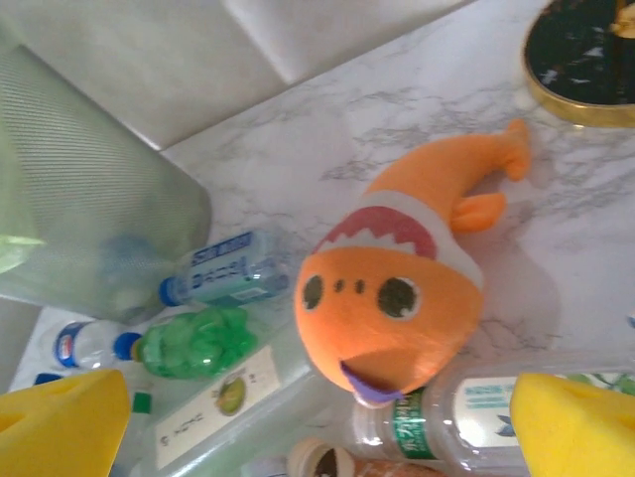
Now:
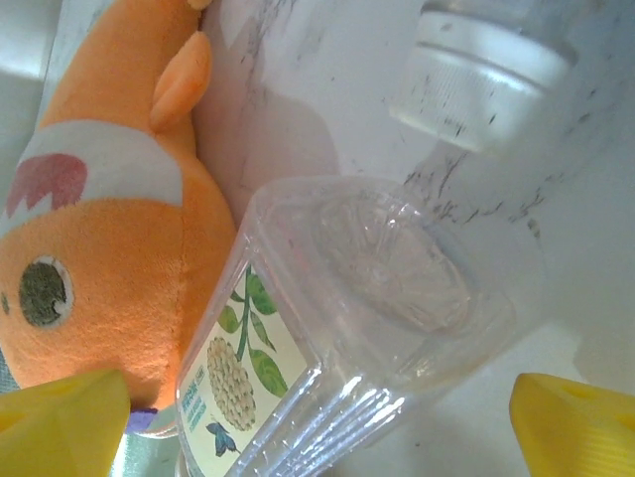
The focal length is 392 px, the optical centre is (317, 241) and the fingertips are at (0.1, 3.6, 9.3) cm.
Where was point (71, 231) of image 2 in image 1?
[429, 275]
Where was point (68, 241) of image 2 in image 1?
[426, 280]
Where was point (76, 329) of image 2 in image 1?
[407, 329]
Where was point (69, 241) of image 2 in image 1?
[427, 280]
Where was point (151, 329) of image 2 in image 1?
[440, 352]
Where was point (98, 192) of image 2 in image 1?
[447, 262]
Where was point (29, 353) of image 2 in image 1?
[367, 324]
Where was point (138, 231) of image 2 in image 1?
[463, 296]
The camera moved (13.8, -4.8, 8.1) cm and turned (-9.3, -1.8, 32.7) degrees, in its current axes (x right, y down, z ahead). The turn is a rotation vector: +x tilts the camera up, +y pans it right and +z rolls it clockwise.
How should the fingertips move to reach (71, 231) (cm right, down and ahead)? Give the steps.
Same point in image 1: (429, 275)
Lens distortion: small
Corrected for the turn = (429, 275) rotated by (9.3, 1.8, -32.7) degrees = (426, 144)
Disparity in x = 426 - 71 = 355 px
Pixels from centre = 426 - 317 = 109 px
Depth = (focal length * move right - pixels from centre * move ahead) / disparity = (392 * 13.8 - 109 * 8.1) / 355 = (5409.6 - 882.9) / 355 = 4526.7 / 355 = 12.8 cm
Right of the camera = (x - centre x) * depth / focal length = (71 - 317) * 12.8 / 392 = -8.0 cm
Down from the camera = (y - centre y) * depth / focal length = (231 - 241) * 12.8 / 392 = -0.3 cm
Offset = (right, down, depth) - fingertips = (-8.0, -0.3, 12.8) - (0.1, 3.6, 9.3) = (-8.1, -3.9, 3.5) cm
Is that point where the fingertips would close? no
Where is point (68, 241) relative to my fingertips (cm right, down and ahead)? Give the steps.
Same point in image 1: (426, 280)
Lens distortion: small
Corrected for the turn = (426, 280) rotated by (9.3, 1.8, -32.7) degrees = (426, 150)
Disparity in x = 426 - 68 = 358 px
Pixels from centre = 426 - 317 = 109 px
Depth = (focal length * move right - pixels from centre * move ahead) / disparity = (392 * 13.8 - 109 * 8.1) / 358 = (5409.6 - 882.9) / 358 = 4526.7 / 358 = 12.6 cm
Right of the camera = (x - centre x) * depth / focal length = (68 - 317) * 12.6 / 392 = -8.0 cm
Down from the camera = (y - centre y) * depth / focal length = (241 - 241) * 12.6 / 392 = 0.0 cm
Offset = (right, down, depth) - fingertips = (-8.0, 0.0, 12.6) - (0.1, 3.6, 9.3) = (-8.1, -3.6, 3.3) cm
Is that point where the fingertips would close? no
